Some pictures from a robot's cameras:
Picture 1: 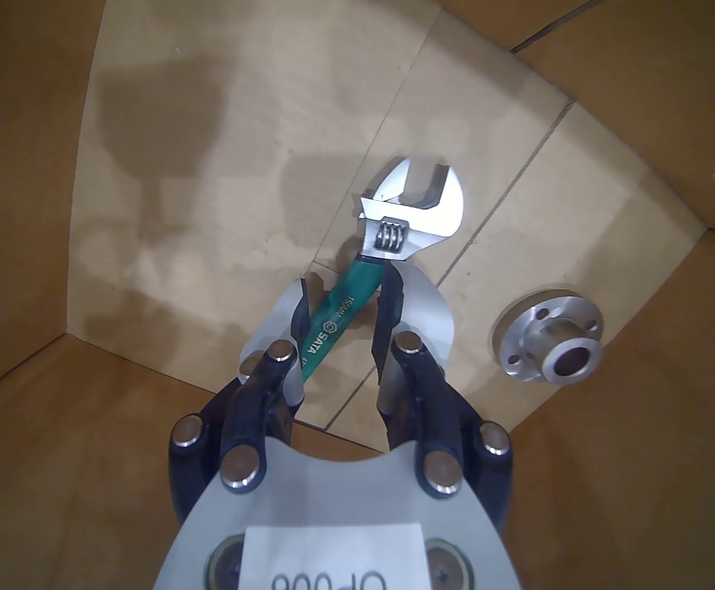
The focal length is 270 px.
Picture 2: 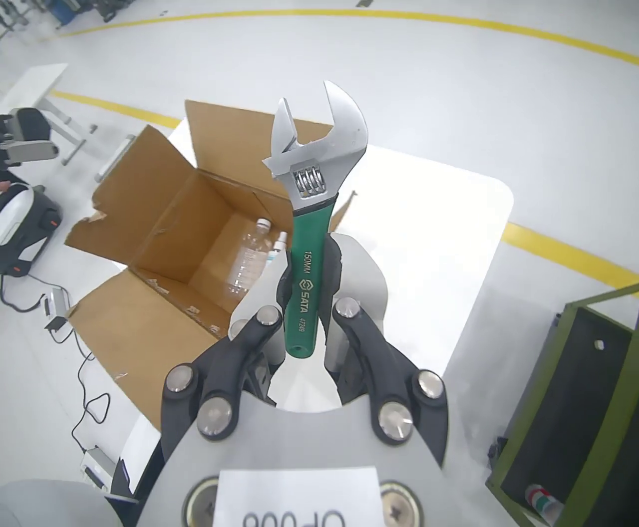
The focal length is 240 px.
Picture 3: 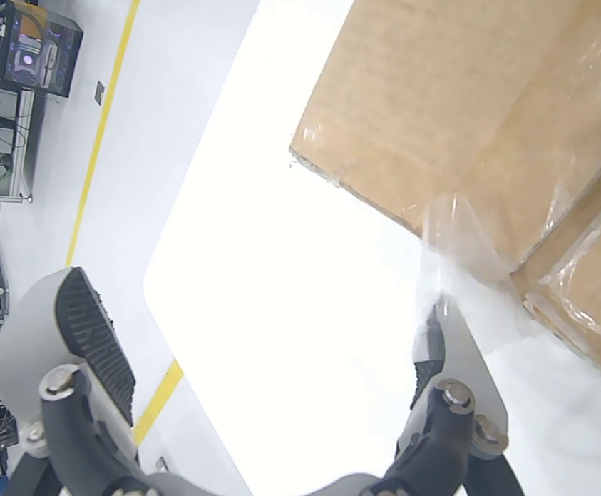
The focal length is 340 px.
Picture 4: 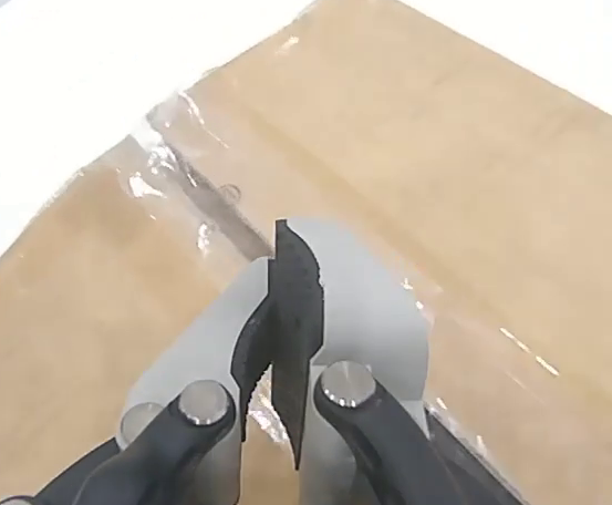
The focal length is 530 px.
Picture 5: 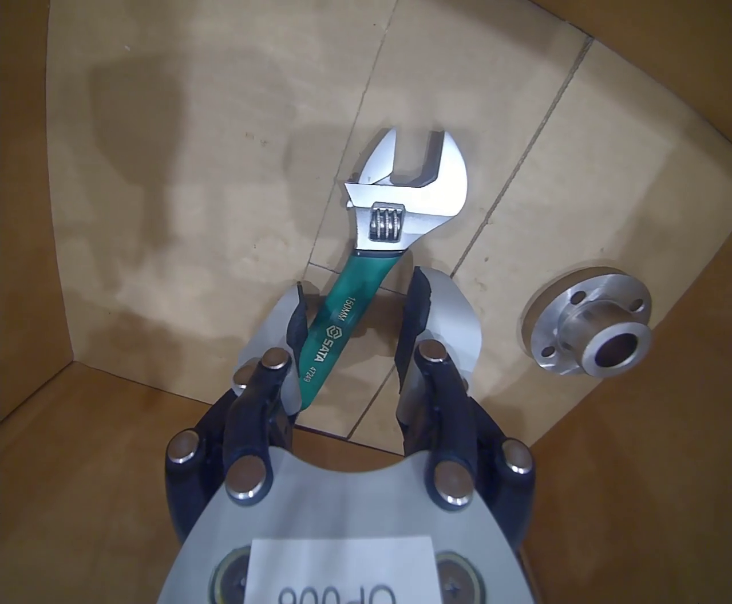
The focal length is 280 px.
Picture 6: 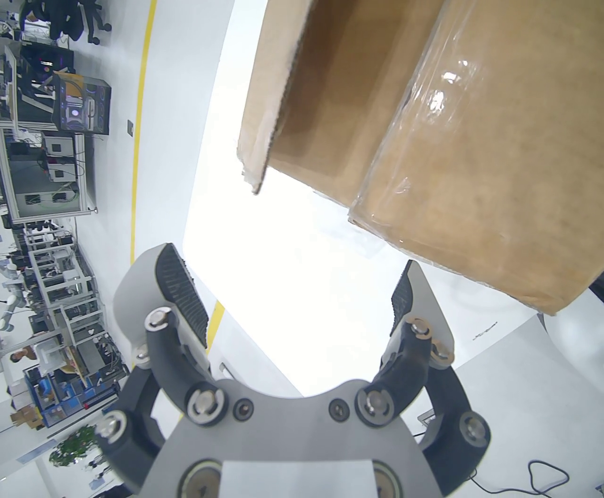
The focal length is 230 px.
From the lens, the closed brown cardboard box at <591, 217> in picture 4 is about 16.4 centimetres away.
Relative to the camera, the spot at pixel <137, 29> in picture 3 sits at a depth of 175.2 centimetres.
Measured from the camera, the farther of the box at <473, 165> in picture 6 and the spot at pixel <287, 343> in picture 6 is the spot at pixel <287, 343> in picture 6.
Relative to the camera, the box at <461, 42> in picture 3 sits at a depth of 13.0 centimetres.
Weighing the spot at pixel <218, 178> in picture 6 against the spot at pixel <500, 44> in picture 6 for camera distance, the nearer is the spot at pixel <500, 44> in picture 6.
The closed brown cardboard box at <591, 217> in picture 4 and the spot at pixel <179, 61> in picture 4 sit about 41.3 centimetres from each other.
